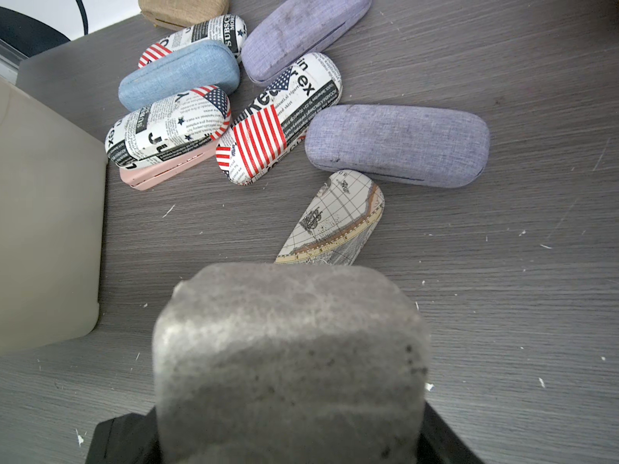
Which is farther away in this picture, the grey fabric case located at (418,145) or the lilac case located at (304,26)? lilac case
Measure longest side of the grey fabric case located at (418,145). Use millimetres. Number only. 153
